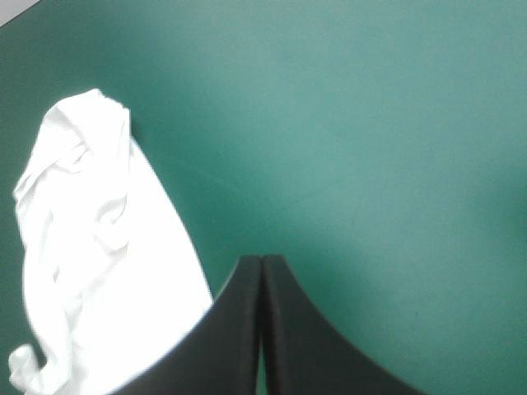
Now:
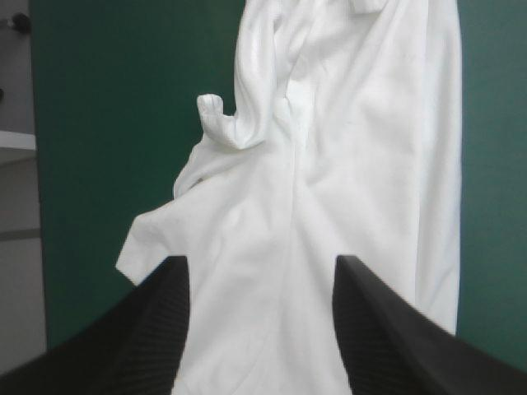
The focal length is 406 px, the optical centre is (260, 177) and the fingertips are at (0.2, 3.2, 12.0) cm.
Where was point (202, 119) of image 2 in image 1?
[14, 383]
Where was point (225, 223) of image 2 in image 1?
out of view
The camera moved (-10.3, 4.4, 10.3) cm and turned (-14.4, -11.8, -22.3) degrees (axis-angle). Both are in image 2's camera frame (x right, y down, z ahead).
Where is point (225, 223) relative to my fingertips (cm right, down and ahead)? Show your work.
In image 1: out of view, so can't triangulate
Estimated depth ≈ 30.2 cm
Right of the camera = (x − centre x) × depth ÷ focal length = (225 − 260) × 30.2 ÷ 406 = -2.6 cm
Down from the camera = (y − centre y) × depth ÷ focal length = (223 − 177) × 30.2 ÷ 406 = 3.4 cm
Offset = (right, down, depth) − fingertips = (-2.6, 3.4, 30.2) − (0.2, 3.2, 12.0) = (-2.8, 0.2, 18.2) cm
Would closing now pinch that exact spot? no
